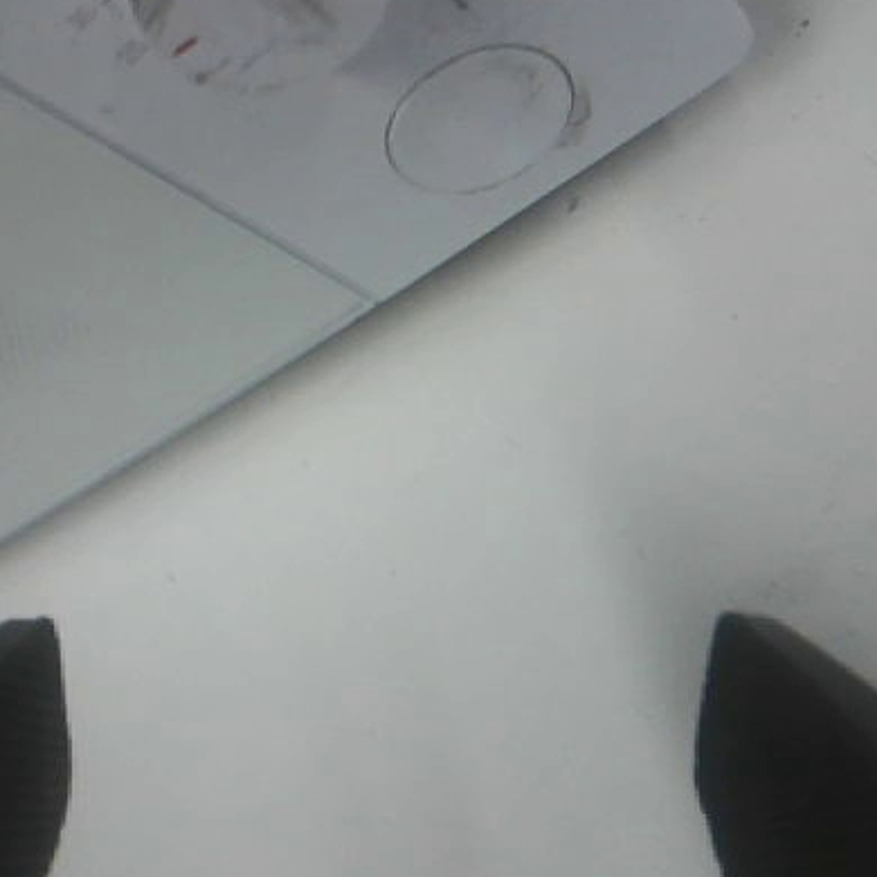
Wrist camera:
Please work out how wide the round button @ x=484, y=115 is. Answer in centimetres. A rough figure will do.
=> About 4 cm
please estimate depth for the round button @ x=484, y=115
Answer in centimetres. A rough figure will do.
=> About 20 cm
